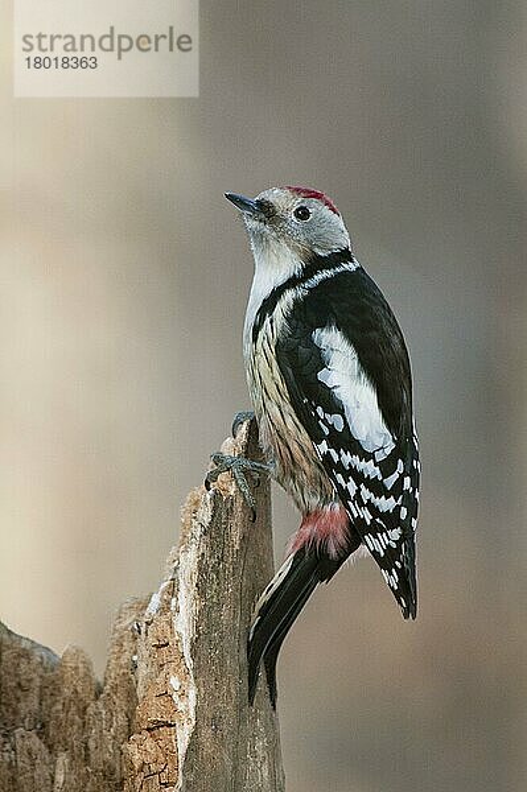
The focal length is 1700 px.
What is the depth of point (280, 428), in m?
0.631
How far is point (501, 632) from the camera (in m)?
0.809
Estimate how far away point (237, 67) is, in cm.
75.5
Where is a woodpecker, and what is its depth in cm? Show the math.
Position in the image: (325, 408)
Edges: (274, 705), (309, 190)
Span in the image = √((309 − 274)² + (705 − 190)²) = 516 px
Physical span ≈ 19.0 cm
Depth = focal length × physical span / span in the image = 1700 × 19.0 / 516 = 62.6 cm
